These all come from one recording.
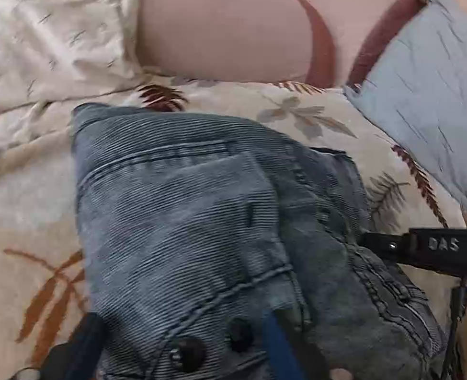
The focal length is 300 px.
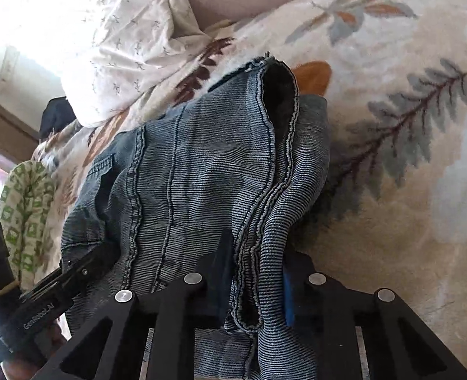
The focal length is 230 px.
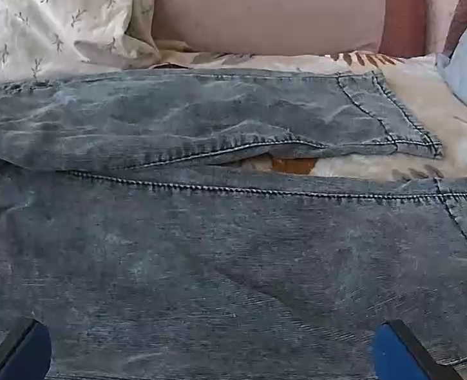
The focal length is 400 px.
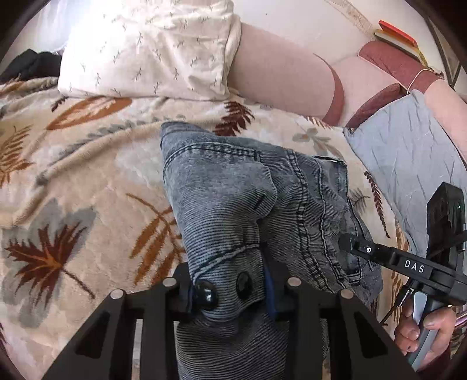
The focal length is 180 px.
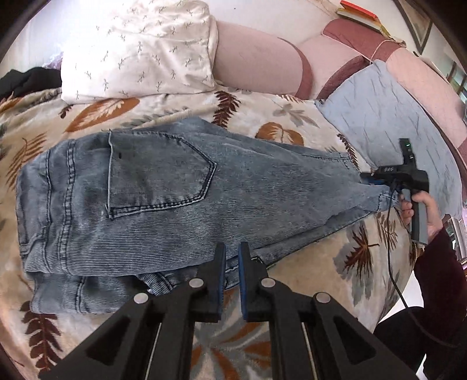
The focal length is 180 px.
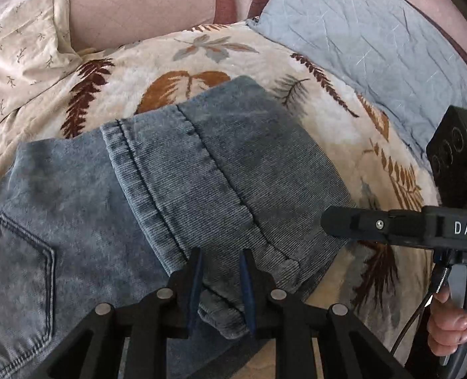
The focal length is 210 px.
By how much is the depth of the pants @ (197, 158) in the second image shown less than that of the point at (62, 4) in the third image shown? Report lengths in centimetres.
25.8 centimetres.
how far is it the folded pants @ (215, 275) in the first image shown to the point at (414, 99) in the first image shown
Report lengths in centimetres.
54.2 centimetres.
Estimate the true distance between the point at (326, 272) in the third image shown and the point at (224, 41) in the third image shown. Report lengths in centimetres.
39.0 centimetres.
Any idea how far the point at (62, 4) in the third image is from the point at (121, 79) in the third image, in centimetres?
11.9 centimetres.
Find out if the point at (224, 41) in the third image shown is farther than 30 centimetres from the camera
Yes.
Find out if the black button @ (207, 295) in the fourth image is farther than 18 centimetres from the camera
No.
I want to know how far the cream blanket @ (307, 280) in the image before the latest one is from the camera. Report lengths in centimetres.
18.6 centimetres.
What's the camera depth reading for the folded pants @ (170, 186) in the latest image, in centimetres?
12.5 centimetres.
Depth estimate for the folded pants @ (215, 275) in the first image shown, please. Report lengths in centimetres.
11.1 centimetres.
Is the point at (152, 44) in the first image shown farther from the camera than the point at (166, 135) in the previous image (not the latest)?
Yes.
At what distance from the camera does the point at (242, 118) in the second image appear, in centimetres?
12.7 centimetres.
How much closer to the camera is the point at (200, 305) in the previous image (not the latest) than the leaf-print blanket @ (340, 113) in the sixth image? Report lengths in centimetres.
20.1 centimetres.
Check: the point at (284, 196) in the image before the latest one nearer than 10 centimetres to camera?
No.
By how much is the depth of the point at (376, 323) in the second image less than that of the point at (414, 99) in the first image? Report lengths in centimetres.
40.9 centimetres.
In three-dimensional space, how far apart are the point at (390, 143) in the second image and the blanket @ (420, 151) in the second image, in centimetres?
2.2 centimetres.
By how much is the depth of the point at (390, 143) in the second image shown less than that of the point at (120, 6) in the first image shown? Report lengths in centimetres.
21.0 centimetres.
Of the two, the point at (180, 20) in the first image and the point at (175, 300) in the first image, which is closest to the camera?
The point at (175, 300) in the first image.
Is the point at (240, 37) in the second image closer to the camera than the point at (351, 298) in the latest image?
No.
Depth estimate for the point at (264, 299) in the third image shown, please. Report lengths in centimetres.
22.9 centimetres.
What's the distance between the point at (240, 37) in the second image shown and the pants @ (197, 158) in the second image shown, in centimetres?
26.1 centimetres.
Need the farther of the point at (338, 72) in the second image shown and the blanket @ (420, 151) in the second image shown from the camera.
The point at (338, 72) in the second image shown.
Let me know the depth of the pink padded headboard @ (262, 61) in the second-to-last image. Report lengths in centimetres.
42.7 centimetres.
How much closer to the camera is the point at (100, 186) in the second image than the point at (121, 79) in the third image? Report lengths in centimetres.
25.0 centimetres.
